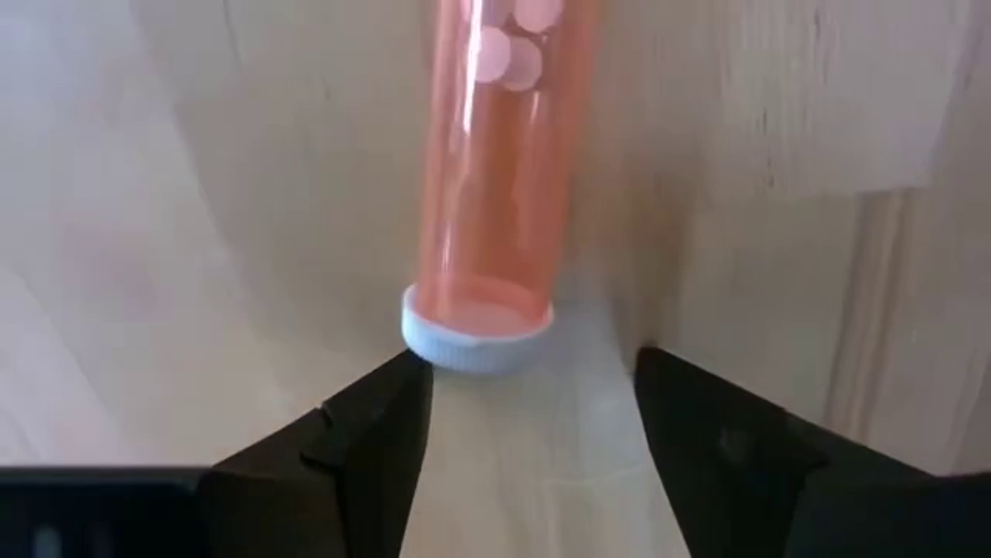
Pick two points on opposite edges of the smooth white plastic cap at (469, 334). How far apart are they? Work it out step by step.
Physical size ≈ 2.6 cm
Edge pixels: (402, 323), (537, 346)
Apparent size = √((537 - 402)² + (346 - 323)²) = 137 px
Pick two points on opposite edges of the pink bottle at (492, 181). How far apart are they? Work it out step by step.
Physical size ≈ 2.5 cm
Edge pixels: (426, 174), (568, 190)
Apparent size = √((568 - 426)² + (190 - 174)²) = 143 px
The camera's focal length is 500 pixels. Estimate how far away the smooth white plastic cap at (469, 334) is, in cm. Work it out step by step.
Depth = focal length · physical size / apparent size = 500 · 2.6 / 137 = 9.5 cm
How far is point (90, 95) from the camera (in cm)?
8.8
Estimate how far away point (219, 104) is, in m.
0.088
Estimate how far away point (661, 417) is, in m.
0.094
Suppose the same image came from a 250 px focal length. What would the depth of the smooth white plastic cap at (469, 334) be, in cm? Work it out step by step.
Depth = focal length · physical size / apparent size = 250 · 2.6 / 137 = 4.7 cm
